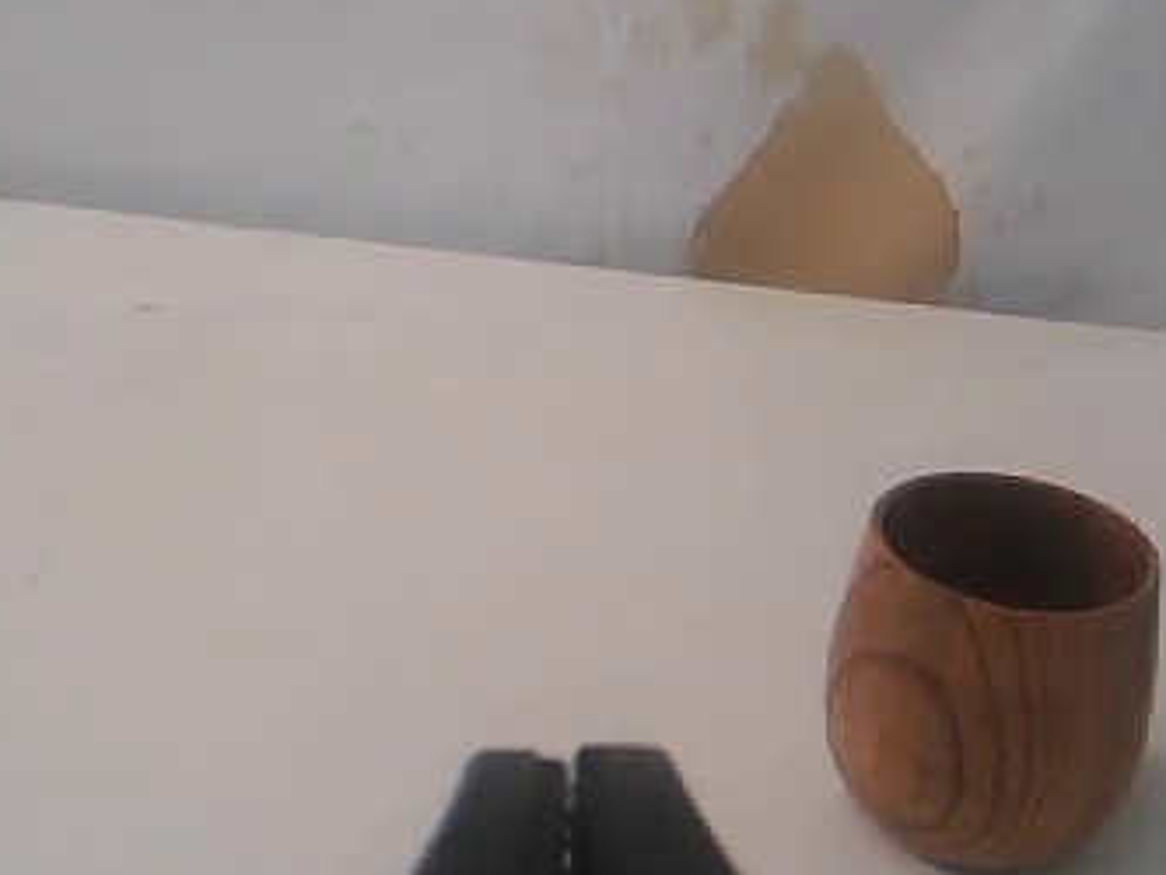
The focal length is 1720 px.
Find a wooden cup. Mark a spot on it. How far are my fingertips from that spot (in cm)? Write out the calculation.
Where the fingertips would meet: pixel (560, 843), depth ~ 12.0 cm
Wooden cup: pixel (999, 617), depth ~ 30.4 cm
Ahead = object depth - fingertip depth = 30.4 - 12.0 = 18.4 cm
Right of the fingertips ~ 8.0 cm
Down from the fingertips ~ 0.9 cm
Distance = sqrt(ahead**2 + right**2 + down**2) = sqrt(18.4**2 + 8.0**2 + 0.9**2) = 20.1 cm
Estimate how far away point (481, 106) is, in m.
0.618
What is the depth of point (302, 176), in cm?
64.4
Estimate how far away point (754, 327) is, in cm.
58.7
